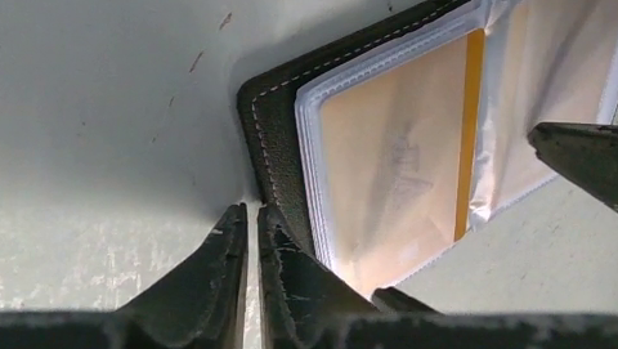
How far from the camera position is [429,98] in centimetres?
16.2

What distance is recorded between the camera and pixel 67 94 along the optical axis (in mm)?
107

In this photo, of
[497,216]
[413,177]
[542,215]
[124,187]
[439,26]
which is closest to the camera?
[124,187]

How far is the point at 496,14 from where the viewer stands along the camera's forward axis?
161mm

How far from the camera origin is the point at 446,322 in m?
0.036

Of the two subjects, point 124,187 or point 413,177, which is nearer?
point 124,187

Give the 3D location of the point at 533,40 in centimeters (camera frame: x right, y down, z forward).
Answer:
(6.9, -4.2, 17.7)

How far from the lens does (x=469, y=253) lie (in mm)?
241

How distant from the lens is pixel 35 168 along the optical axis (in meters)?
0.111

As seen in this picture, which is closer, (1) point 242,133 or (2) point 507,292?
(1) point 242,133

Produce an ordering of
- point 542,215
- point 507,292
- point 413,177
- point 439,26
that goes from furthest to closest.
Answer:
point 507,292
point 542,215
point 413,177
point 439,26

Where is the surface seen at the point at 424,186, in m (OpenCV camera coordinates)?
(0.036, 0.003, 0.181)

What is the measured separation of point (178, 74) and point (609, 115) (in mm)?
185

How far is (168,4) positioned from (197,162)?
4.1 cm

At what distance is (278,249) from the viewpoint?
10.9 centimetres

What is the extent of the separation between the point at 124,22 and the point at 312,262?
0.194ft

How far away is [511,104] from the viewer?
0.618ft

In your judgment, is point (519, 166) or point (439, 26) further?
point (519, 166)

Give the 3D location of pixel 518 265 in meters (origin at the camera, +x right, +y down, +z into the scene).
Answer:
(0.098, 0.043, 0.276)

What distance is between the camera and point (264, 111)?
13.1 centimetres

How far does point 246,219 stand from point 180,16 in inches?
2.22

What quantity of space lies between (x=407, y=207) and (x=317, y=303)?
0.337 ft
